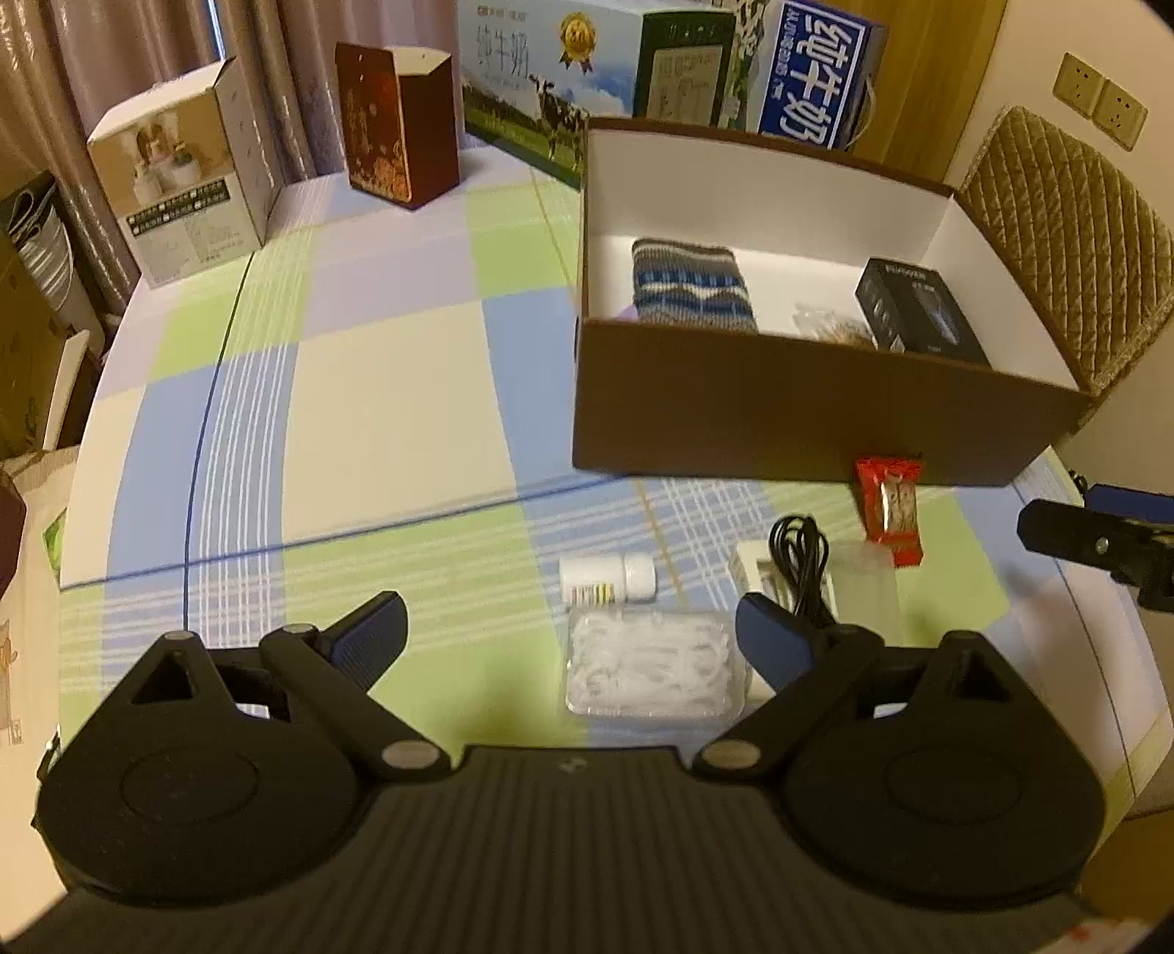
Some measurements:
Q1. What's the grasp width for the small white pill bottle?
A1. 0.024 meters

Q2. what is distance of the box at <666, 398> to the camera
A2. 0.261 meters

Q3. Determine the length of the small white pill bottle.
A3. 0.047 meters

Q4. Is the small white pill bottle farther from the camera than the knitted sock, or is it the other way around?
A4. the knitted sock

